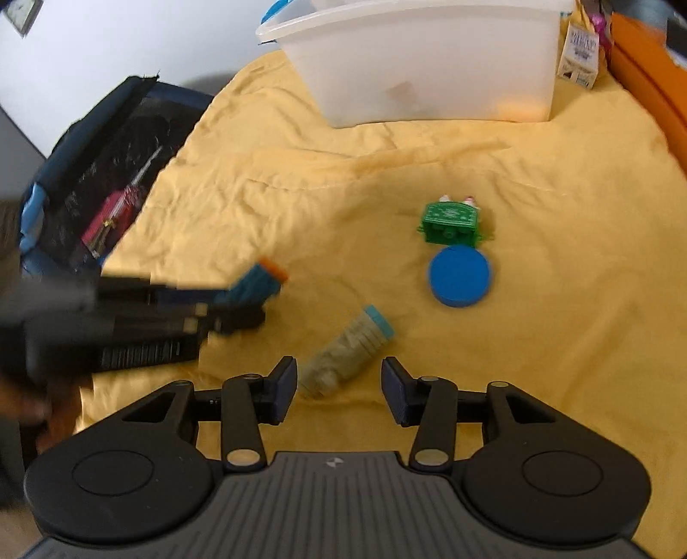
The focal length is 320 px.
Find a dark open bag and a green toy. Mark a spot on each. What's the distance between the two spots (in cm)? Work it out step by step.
Dark open bag: at (107, 181), depth: about 78.1 cm
Green toy: at (451, 222), depth: about 19.0 cm
Offset in the image plane: about 87.1 cm
Depth offset = 78.1 - 19.0 = 59.1 cm
Straight-line distance = sqrt(offset in the image plane^2 + depth offset^2) = sqrt(87.1^2 + 59.1^2) = 105.3 cm
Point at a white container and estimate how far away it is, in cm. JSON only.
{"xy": [430, 56], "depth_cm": 21.0}
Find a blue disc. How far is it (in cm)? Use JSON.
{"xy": [460, 277], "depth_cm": 18.4}
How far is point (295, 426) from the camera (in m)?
0.179
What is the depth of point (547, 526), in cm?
3.2
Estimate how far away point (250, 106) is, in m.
0.396
